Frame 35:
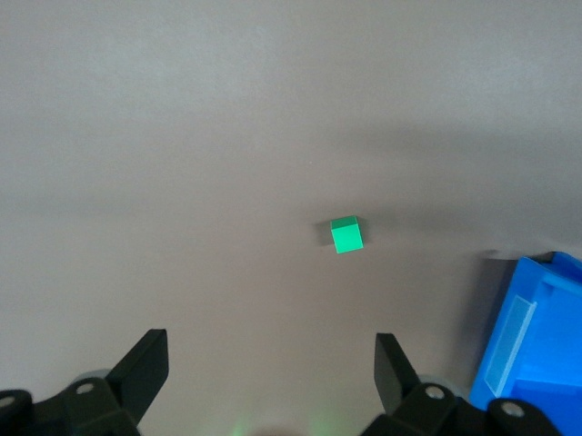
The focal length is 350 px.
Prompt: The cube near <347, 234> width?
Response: 3.7 centimeters.

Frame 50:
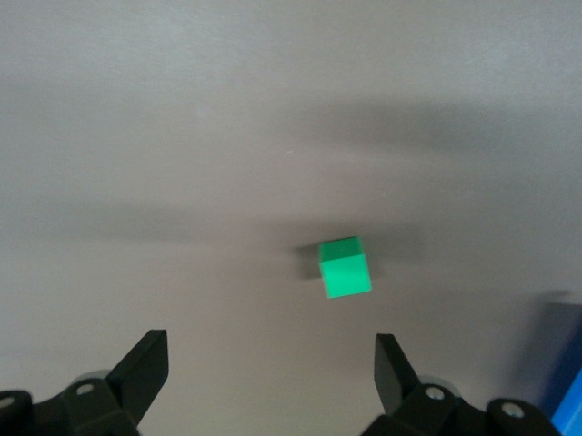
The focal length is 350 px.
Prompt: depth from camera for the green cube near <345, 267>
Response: 27.0 centimeters.

